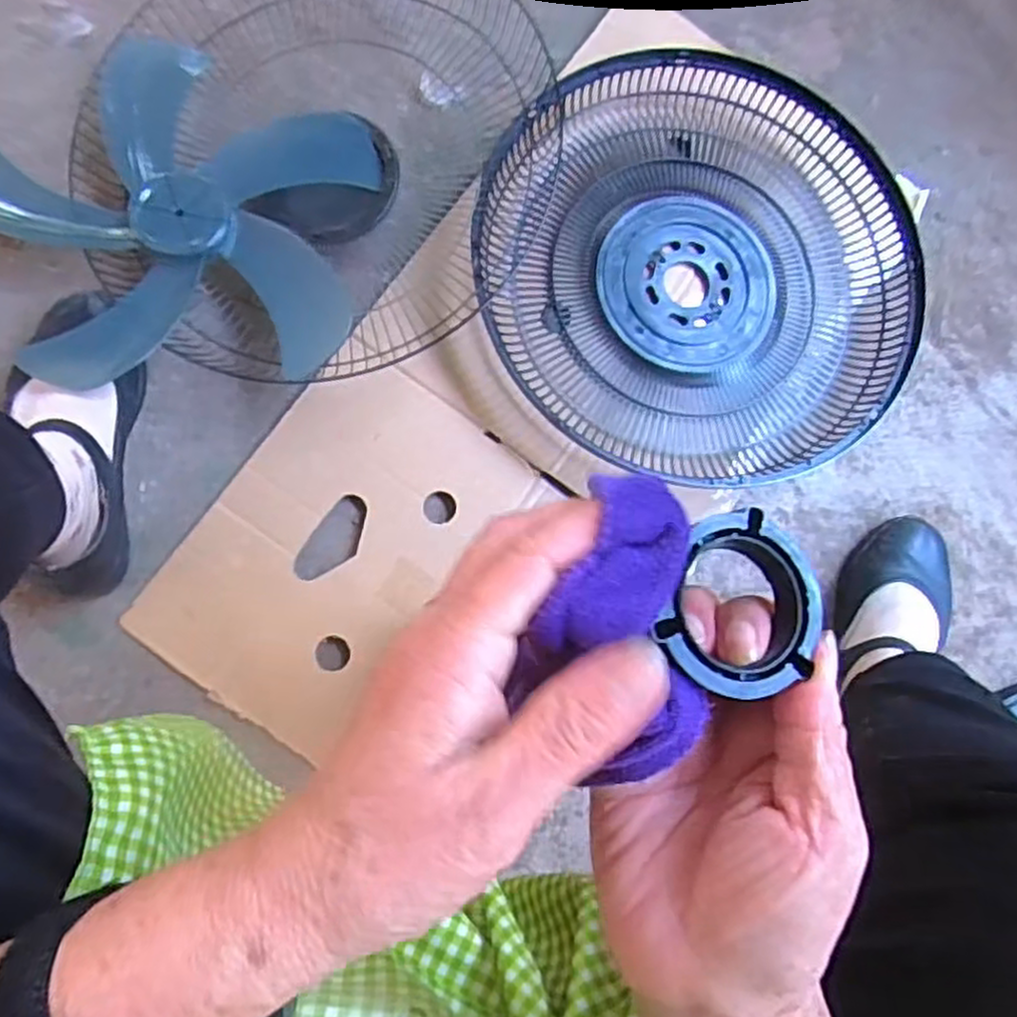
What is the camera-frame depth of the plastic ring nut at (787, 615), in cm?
21.8
